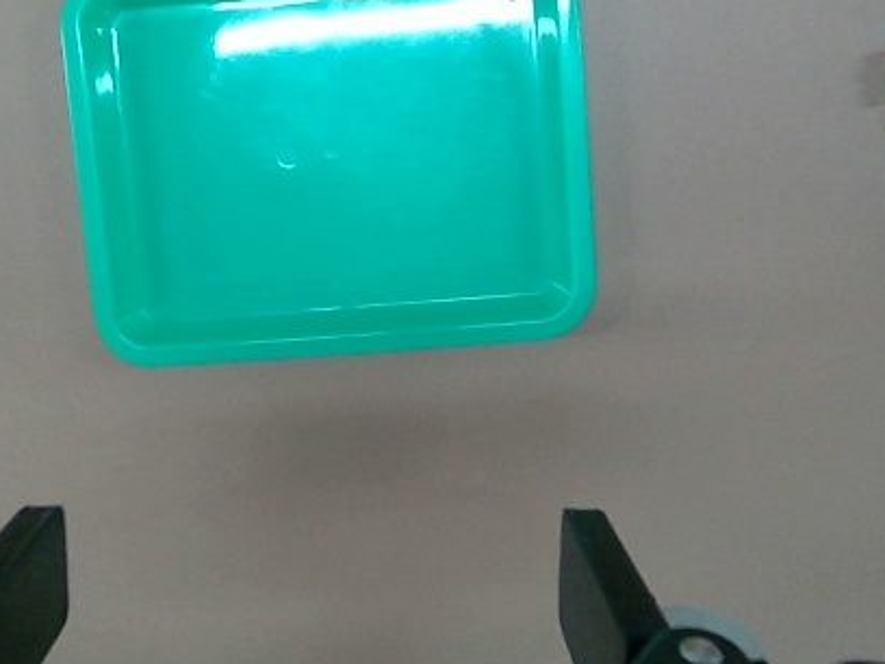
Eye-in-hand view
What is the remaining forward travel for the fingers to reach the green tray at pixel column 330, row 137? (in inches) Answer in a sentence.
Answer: The remaining forward travel before the fingers are even with the green tray at pixel column 330, row 137 is 16.1 inches.
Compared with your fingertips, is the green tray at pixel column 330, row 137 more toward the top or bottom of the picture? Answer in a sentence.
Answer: The green tray at pixel column 330, row 137 is closer to the top edge than the fingertips.
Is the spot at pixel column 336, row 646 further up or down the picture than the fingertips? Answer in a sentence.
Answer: In the picture, the spot at pixel column 336, row 646 appears further down.
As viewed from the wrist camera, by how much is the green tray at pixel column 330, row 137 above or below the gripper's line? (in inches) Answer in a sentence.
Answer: In the eye-in-hand camera, the up/down gap between the gripper's aim and the green tray at pixel column 330, row 137 is 3.0 inches up.
